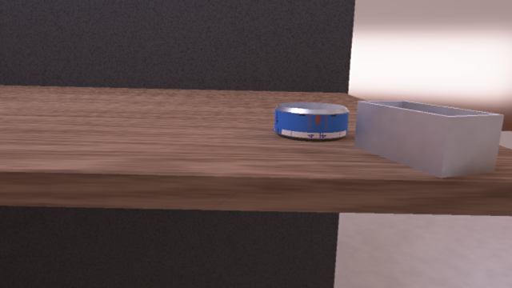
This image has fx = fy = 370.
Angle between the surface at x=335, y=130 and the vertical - 0°
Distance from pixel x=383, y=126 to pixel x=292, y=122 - 10.0 centimeters
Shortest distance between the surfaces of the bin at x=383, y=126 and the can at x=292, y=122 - 2.7 centimeters
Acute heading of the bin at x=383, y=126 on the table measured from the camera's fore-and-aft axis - 21°
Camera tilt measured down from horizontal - 12°
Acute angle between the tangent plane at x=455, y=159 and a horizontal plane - 90°
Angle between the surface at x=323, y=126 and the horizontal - 90°
